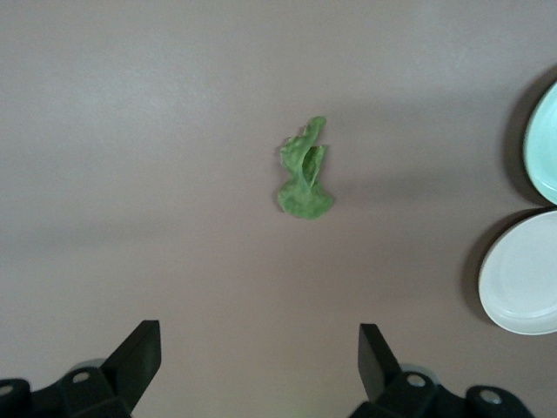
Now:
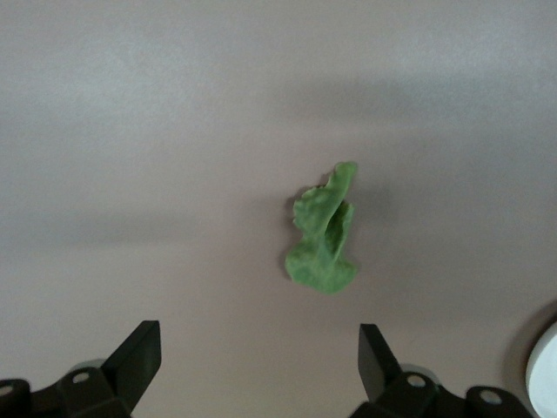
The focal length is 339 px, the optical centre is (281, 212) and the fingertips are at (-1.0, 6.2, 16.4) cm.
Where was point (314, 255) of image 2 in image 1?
[296, 184]
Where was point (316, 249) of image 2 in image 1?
[297, 180]
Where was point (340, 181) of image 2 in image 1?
[312, 130]
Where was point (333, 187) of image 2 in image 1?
[307, 134]
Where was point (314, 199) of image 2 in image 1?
[294, 144]
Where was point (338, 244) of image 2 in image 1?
[313, 175]
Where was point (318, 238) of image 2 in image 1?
[298, 169]
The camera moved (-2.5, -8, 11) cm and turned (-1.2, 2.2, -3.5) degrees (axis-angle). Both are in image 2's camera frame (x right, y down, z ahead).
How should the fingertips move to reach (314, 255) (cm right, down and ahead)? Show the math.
Match in image 1: (296, 184)
Lens distortion: small
Corrected for the turn = (296, 184) rotated by (1.2, -2.2, 3.5) degrees = (285, 177)
Disparity in y = 177 - 255 = -78 px
Pixels from centre = 177 - 212 = -35 px
Depth = (focal length · move down - pixels from centre · move ahead) / disparity = (339 · (-8) - (-35) · 11) / (-78) = (-2712 - (-385)) / (-78) = -2327 / (-78) = 29.8 cm
Right of the camera = (x - centre x) · depth / focal length = (314 - 281) · 29.8 / 339 = 2.9 cm
Down from the camera = (y - centre y) · depth / focal length = (255 - 212) · 29.8 / 339 = 3.8 cm
Offset = (right, down, depth) - fingertips = (2.9, 3.8, 29.8) - (-1.0, 6.2, 16.4) = (3.9, -2.4, 13.4) cm
Between the fingers? no
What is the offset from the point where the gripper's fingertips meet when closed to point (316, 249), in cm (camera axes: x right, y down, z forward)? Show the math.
Match in image 1: (297, 180)
Lens distortion: small
Corrected for the turn = (297, 180) rotated by (1.2, -2.2, 3.5) degrees = (286, 174)
Disparity in y = 174 - 249 = -75 px
Pixels from centre = 174 - 212 = -38 px
Depth = (focal length · move down - pixels from centre · move ahead) / disparity = (339 · (-8) - (-38) · 11) / (-75) = (-2712 - (-418)) / (-75) = -2294 / (-75) = 30.6 cm
Right of the camera = (x - centre x) · depth / focal length = (316 - 281) · 30.6 / 339 = 3.2 cm
Down from the camera = (y - centre y) · depth / focal length = (249 - 212) · 30.6 / 339 = 3.3 cm
Offset = (right, down, depth) - fingertips = (3.2, 3.3, 30.6) - (-1.0, 6.2, 16.4) = (4.2, -2.9, 14.2) cm
Between the fingers? no
